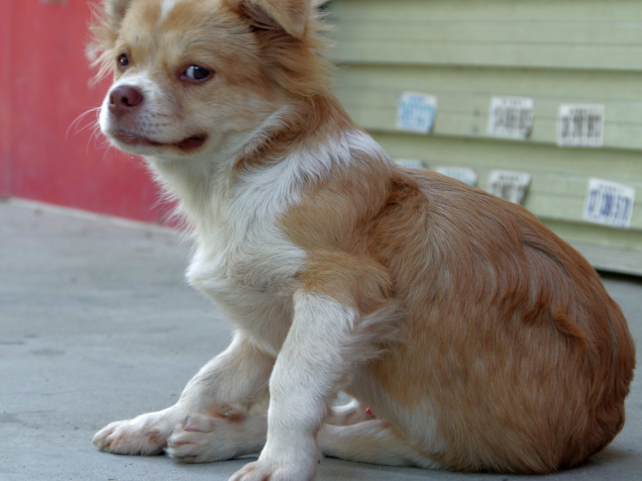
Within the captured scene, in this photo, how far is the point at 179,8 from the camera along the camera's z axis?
291 centimetres

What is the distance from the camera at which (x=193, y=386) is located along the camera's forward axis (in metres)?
3.04

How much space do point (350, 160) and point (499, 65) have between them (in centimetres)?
346

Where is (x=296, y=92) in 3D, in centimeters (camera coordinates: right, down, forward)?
(-7, -40, 293)

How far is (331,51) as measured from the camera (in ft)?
10.3

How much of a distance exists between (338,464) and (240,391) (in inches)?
13.7

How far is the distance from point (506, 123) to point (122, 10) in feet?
10.7

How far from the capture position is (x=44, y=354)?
4.06 m

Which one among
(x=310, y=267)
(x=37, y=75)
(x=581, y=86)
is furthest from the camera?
(x=37, y=75)

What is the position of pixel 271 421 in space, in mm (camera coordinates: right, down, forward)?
(-117, 430, 2605)

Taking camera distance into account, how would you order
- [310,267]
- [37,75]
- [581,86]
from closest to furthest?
[310,267], [581,86], [37,75]

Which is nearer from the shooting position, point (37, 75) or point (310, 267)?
point (310, 267)

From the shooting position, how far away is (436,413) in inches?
108

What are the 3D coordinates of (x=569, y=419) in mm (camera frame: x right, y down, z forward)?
(627, 452, 2766)

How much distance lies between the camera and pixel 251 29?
2.94 meters

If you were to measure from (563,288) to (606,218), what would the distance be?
3015 mm

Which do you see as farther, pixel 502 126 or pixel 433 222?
pixel 502 126

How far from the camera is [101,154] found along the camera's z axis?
7.36 meters

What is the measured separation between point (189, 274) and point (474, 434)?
86 cm

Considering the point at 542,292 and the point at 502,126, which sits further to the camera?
the point at 502,126

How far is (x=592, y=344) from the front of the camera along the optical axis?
2770 mm

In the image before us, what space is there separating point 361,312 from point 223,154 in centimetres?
60

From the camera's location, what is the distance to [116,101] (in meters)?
2.79
